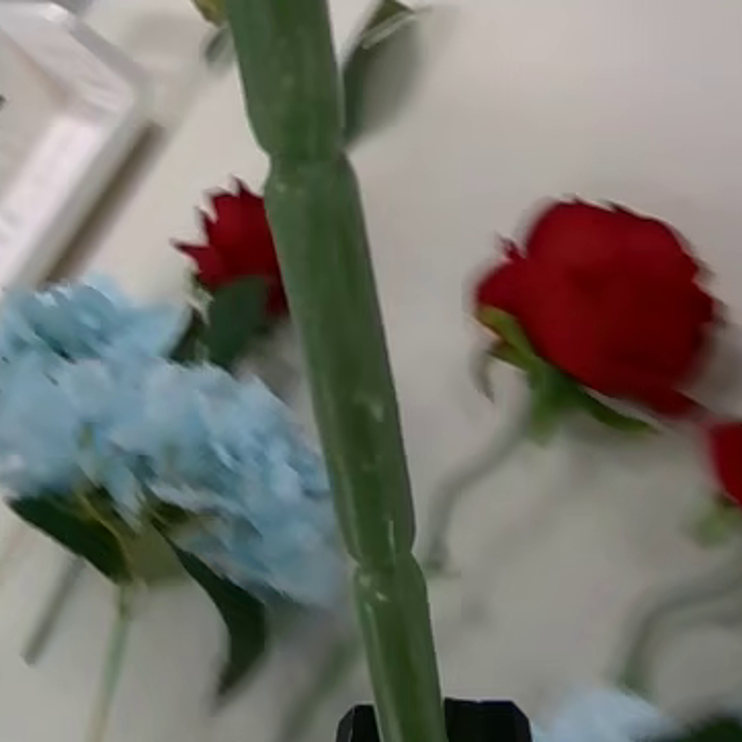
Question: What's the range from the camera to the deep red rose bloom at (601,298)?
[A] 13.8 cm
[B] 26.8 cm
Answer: [B] 26.8 cm

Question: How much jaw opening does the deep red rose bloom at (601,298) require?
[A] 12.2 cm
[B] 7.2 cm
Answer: [B] 7.2 cm

